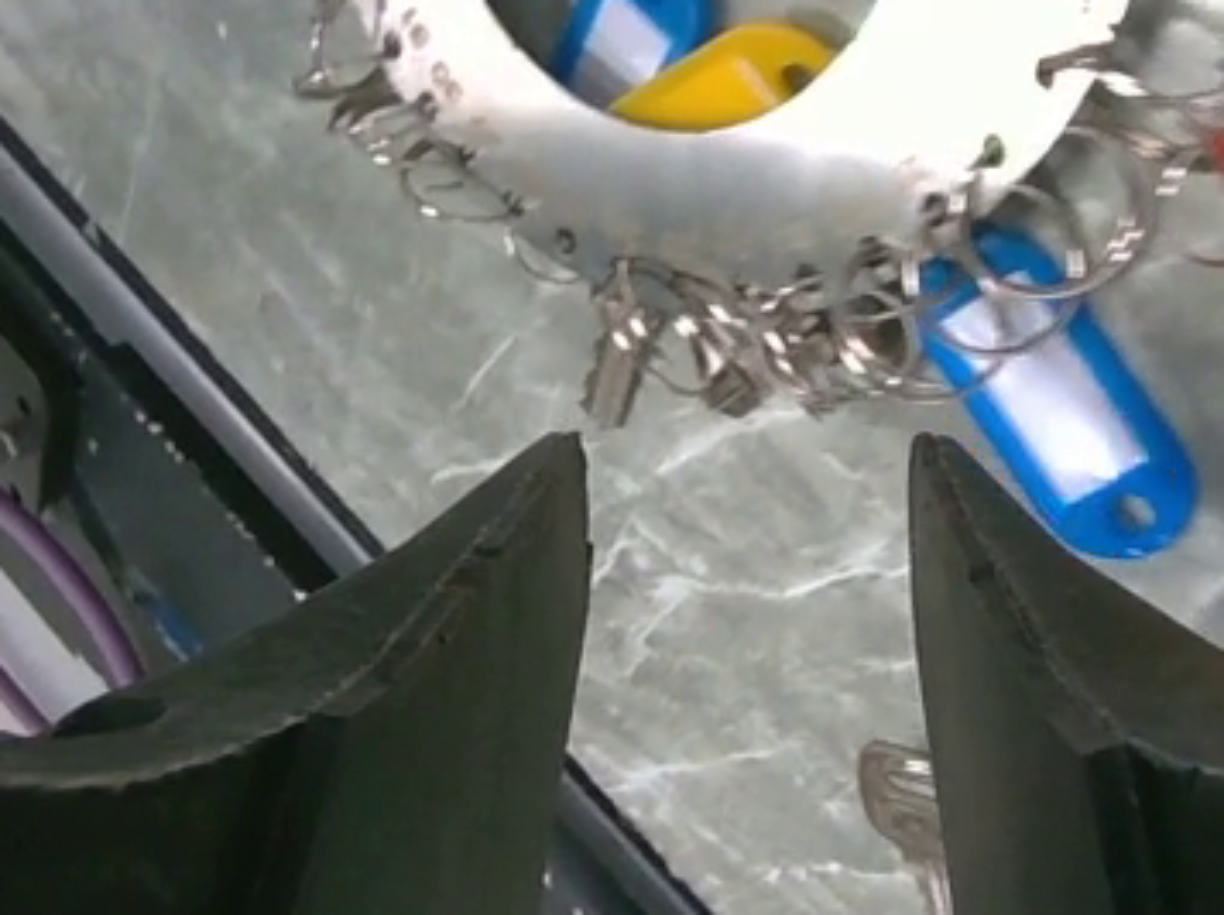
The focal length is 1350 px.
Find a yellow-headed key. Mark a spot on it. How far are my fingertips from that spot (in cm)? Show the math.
Where the fingertips would meet: at (741, 466), depth: about 14.9 cm
Yellow-headed key: at (745, 73), depth: about 18.3 cm
Forward = object depth - fingertip depth = 18.3 - 14.9 = 3.4 cm
Right of the fingertips: about -0.1 cm
Down from the fingertips: about -4.9 cm
Total distance = sqrt(forward^2 + right^2 + down^2) = sqrt(3.4^2 + (-0.1)^2 + (-4.9)^2) = 6.0 cm
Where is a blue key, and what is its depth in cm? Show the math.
Location: (1088, 443)
Opposite edges: (976, 285), (1160, 550)
Size in the image = sqrt((1160 - 976)^2 + (550 - 285)^2) = 323 px
Actual size: about 4.2 cm
Distance from the camera = focal length * actual size / size in the image = 1350 * 4.2 / 323 = 17.6 cm
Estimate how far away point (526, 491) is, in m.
0.123
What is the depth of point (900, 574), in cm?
20.9
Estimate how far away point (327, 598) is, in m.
0.098
